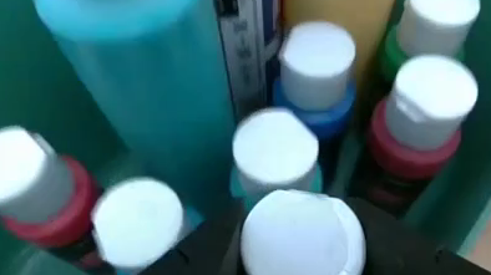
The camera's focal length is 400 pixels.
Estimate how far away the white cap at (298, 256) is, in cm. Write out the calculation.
True size ≈ 2.6 cm
Edges: (242, 256), (364, 256)
Apparent size = 364 - 242 = 122 px
Distance = focal length · true size / apparent size = 400 · 2.6 / 122 = 8.5 cm
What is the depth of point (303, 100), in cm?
15.2
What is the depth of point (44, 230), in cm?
13.9
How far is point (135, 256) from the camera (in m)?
0.110
